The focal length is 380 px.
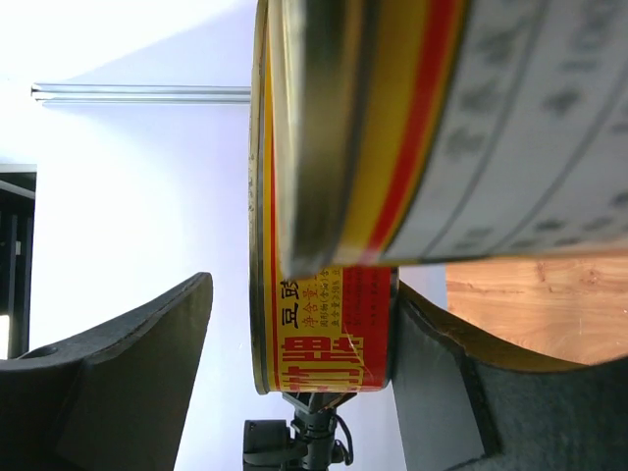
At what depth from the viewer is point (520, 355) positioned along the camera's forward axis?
7.2 centimetres

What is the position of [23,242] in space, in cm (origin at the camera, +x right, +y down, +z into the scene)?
(-161.2, 5.6, 211.2)

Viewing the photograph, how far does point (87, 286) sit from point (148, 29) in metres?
0.545

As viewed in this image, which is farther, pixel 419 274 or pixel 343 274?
pixel 419 274

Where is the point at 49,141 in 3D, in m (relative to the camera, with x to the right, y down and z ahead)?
(-0.587, -0.204, 0.847)

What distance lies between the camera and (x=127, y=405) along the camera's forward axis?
82 millimetres

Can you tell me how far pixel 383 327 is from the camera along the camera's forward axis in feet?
0.380

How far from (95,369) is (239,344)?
839 millimetres

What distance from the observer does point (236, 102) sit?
3.066ft

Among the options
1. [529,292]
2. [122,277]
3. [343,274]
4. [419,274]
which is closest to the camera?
[343,274]

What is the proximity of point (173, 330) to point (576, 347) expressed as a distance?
0.563 m

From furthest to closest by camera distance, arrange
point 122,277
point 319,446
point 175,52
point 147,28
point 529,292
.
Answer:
point 122,277 > point 175,52 > point 147,28 > point 529,292 > point 319,446

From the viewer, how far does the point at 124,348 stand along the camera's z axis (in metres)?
0.080

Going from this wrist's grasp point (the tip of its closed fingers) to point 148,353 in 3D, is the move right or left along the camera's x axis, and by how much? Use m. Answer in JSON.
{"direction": "left", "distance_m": 0.033}

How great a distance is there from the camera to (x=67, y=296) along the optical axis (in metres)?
0.819

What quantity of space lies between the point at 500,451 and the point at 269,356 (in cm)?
7.3

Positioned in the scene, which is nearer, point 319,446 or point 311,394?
point 311,394

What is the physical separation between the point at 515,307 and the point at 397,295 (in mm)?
602

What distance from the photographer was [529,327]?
589 mm

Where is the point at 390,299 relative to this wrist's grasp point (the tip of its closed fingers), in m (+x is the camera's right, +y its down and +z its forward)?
(0.030, 0.001, -0.035)

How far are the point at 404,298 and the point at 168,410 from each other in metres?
0.075

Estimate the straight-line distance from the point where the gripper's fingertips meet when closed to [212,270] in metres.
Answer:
0.767

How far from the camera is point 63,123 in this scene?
85.6 centimetres

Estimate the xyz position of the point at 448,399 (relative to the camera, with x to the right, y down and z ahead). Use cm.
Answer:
(2.7, 3.3, 7.5)

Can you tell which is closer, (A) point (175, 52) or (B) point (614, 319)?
(B) point (614, 319)

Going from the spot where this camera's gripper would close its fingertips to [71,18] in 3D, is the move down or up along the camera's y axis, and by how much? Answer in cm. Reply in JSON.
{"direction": "up", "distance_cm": 39.4}

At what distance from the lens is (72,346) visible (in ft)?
0.261
